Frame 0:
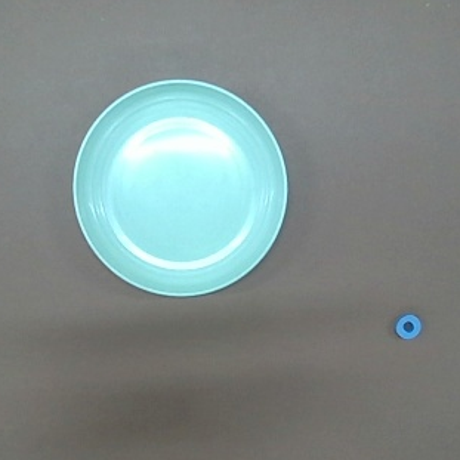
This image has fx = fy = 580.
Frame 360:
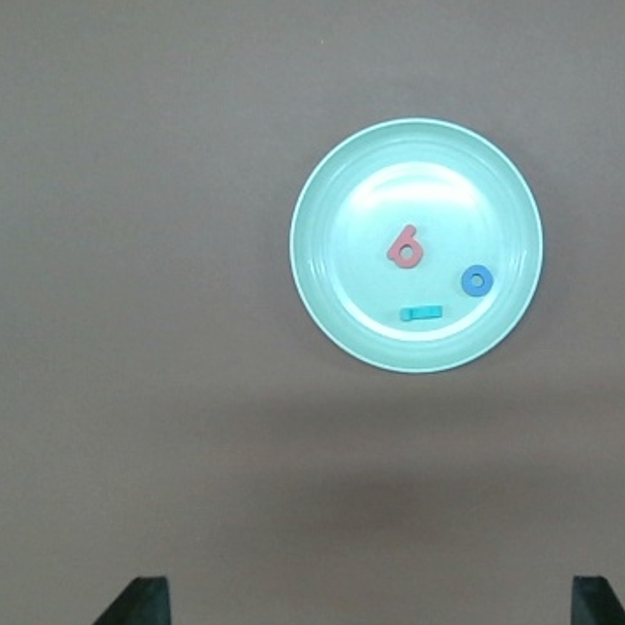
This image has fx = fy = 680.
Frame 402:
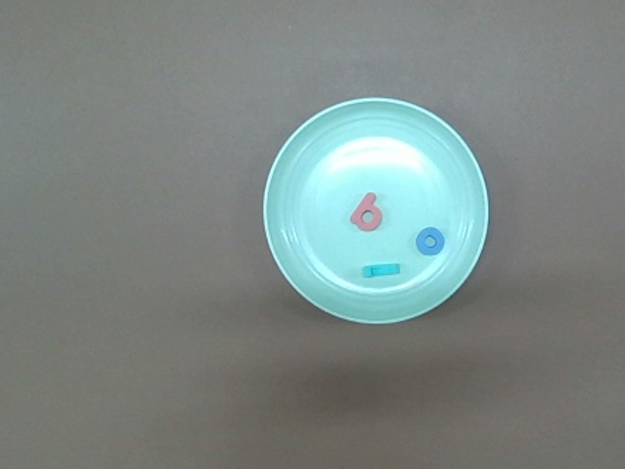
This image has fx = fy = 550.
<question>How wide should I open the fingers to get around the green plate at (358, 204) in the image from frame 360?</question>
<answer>7.8 in</answer>
